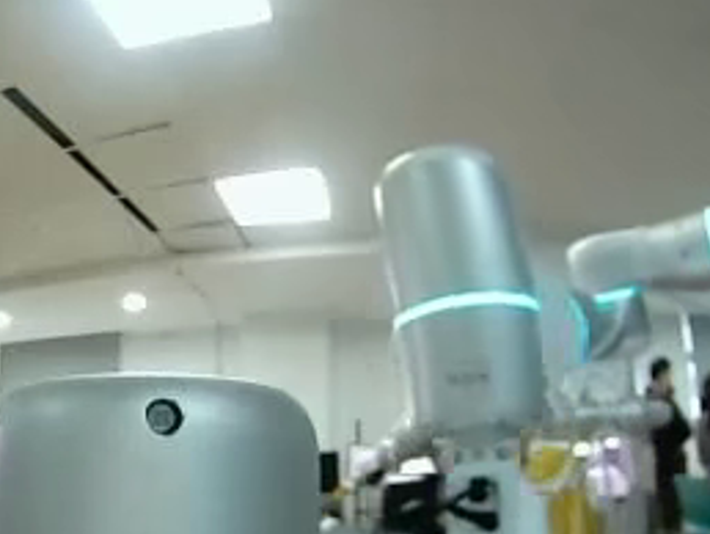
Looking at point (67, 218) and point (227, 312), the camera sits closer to point (67, 218).
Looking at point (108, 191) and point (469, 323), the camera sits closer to point (469, 323).
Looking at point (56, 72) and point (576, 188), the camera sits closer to point (56, 72).
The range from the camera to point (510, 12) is 2.19 m.
